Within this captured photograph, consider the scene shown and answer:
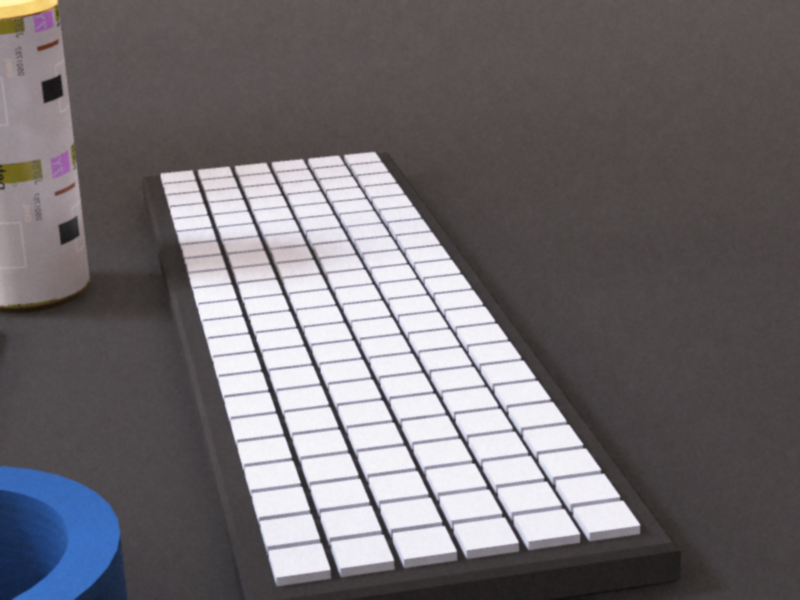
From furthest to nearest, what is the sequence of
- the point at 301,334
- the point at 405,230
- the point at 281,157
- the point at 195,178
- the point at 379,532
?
the point at 281,157 → the point at 195,178 → the point at 405,230 → the point at 301,334 → the point at 379,532

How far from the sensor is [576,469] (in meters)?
0.561

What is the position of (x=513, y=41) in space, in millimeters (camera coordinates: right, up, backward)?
(78, 178, -1199)

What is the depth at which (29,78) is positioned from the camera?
721 millimetres

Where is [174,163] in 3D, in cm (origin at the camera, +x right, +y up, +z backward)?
(-12.4, 7.5, -96.0)

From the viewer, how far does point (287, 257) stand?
2.492 ft

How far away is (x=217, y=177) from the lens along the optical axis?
87.5cm

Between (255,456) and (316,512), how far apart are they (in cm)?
4.1

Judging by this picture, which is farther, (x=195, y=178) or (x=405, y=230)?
(x=195, y=178)

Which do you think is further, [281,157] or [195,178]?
[281,157]

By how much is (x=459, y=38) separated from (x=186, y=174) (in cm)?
38.4

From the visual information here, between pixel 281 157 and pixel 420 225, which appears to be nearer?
pixel 420 225

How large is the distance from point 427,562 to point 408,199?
348mm

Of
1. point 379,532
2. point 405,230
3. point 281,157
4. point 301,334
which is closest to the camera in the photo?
point 379,532

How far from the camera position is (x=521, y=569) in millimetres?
511

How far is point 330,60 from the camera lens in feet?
3.838

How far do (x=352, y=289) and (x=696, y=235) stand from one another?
0.186 meters

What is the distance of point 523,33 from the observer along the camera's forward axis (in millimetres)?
1221

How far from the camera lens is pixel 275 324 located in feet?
2.256

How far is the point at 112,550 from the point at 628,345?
0.293 meters

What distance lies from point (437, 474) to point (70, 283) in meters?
0.261

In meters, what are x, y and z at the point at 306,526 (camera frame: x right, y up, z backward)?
(-0.029, -0.069, -0.533)

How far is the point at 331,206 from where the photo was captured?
83.3cm
